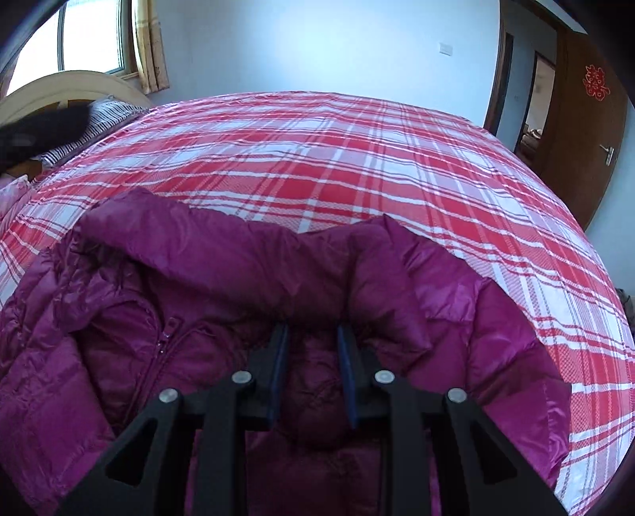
Query: How much distance separates the camera from point [308, 408]? Use meters. A rough figure will do.
Result: 0.09 metres
Query: Depth to point [228, 74], please. Use meters. A rough figure will do.
Result: 1.32 metres
Query: depth from camera for point [218, 401]
Use meters. A rough figure will do.
Result: 0.06 metres
Query: i need the depth for point [168, 245]
Use meters. A rough figure will do.
Result: 0.12 metres
Query: Compute the depth of point [294, 416] in camera coordinates. Use meters. A rough figure will do.
Result: 0.09 metres
Query: What distance is point [472, 170] from the camera at? Use meters. A rough figure will do.
Result: 0.32 metres
Query: Tell me the distance between the camera and point [451, 210]. Use meters. A rough figure will do.
Result: 0.23 metres
